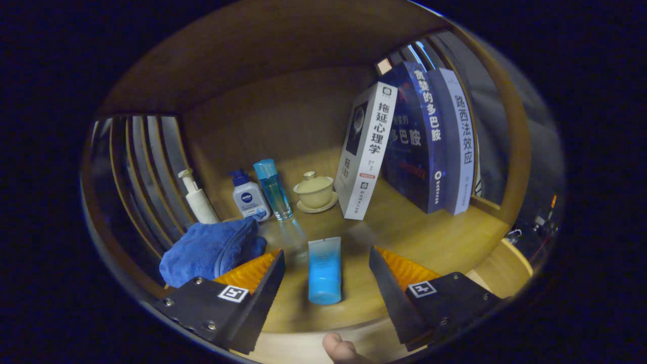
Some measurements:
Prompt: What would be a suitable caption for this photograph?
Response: Gripper approaching a blue tube on a shelf

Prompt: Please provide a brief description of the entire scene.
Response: A fisheye view shows a wood-toned compartment holding upright books on the right, a lidded cup on a saucer near the centre, and several bottles and a blue cloth on the left. A blue tube stands in front, between the two black and orange jaws of a gripper. Part of a finger or thumb is visible at the bottom edge.

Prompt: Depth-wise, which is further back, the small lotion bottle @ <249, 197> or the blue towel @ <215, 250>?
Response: the small lotion bottle

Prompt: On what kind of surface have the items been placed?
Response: A light brown, wood-like shelf surface.

